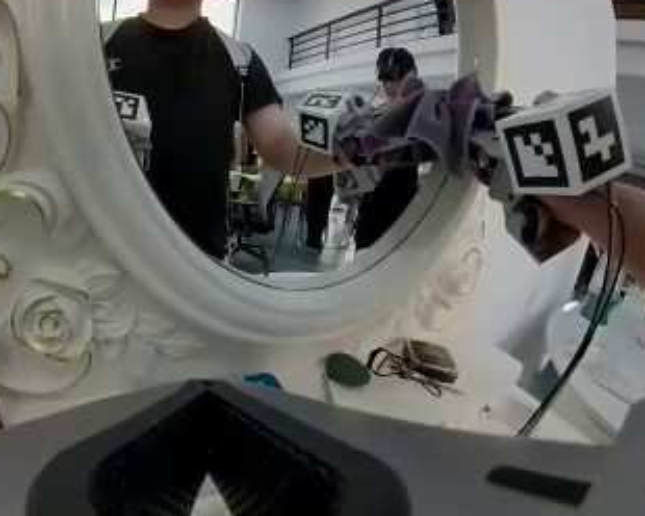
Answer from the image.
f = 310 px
Q1. Which is the more distant of the point at (186,284) and the cloth at (427,127)?
A1. cloth at (427,127)

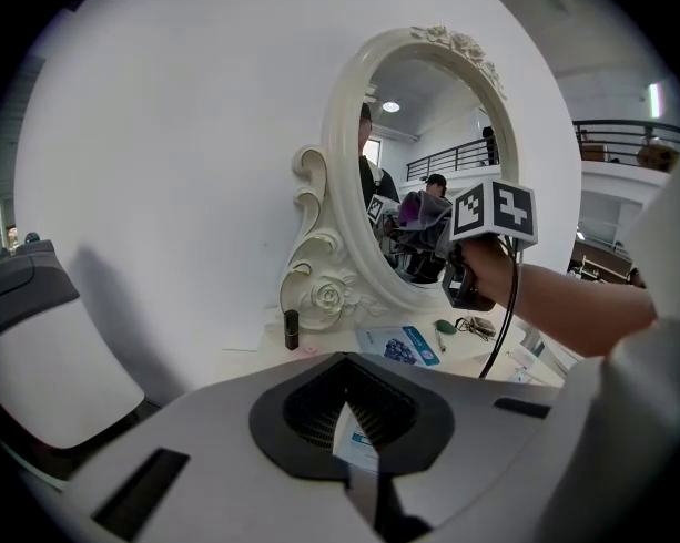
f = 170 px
Q2. Which is the more distant of the point at (214,226) and the point at (212,318)?
A2. point at (212,318)

